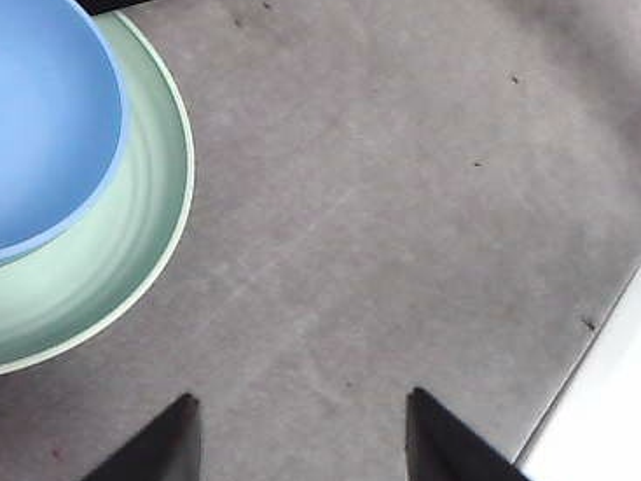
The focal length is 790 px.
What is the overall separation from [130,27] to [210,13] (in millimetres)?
67

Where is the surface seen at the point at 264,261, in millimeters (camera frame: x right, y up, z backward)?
(-26, -10, -368)

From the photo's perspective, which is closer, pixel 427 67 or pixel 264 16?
pixel 264 16

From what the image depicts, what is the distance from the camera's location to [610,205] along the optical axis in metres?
0.48

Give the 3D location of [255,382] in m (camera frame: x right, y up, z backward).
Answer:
(-0.028, -0.061, -0.341)

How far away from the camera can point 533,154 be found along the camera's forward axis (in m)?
0.47

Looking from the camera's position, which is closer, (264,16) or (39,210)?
(39,210)

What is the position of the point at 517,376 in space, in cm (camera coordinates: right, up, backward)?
(9.8, -6.8, -39.7)

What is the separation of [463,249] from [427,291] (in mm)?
37

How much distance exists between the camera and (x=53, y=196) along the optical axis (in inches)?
12.31

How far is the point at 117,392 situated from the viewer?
0.32 m

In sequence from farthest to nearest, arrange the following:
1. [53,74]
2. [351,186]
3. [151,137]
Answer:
1. [351,186]
2. [151,137]
3. [53,74]

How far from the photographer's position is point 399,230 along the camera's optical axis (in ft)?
1.34

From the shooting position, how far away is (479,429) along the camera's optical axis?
0.38m

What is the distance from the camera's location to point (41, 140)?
1.066 feet

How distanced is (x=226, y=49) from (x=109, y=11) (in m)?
0.07

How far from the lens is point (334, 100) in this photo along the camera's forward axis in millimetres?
427

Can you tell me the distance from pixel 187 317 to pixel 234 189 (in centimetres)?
7.0

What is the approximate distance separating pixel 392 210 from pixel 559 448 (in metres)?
0.14

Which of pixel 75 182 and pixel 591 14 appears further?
pixel 591 14

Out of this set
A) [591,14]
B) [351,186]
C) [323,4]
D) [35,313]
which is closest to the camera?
[35,313]

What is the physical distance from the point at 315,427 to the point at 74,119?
164 mm

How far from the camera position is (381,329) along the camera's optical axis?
378 millimetres
